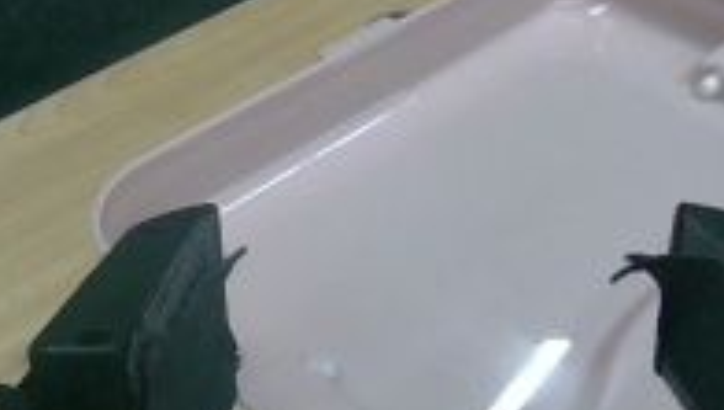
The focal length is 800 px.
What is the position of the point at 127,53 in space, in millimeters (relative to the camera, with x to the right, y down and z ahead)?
(-408, -260, 1448)

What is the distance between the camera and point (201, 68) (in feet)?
1.398

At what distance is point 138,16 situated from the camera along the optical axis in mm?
1514

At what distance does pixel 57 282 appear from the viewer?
333 mm

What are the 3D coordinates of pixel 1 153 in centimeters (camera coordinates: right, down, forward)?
(-16.7, -2.3, 38.1)

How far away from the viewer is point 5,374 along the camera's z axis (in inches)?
11.93

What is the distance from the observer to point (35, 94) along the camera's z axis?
1377 mm

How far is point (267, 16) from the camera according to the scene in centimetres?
45.7

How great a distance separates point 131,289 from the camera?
0.084 meters

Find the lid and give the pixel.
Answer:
[496,289]

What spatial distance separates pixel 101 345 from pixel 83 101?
1.172 feet

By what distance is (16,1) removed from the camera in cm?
153.1
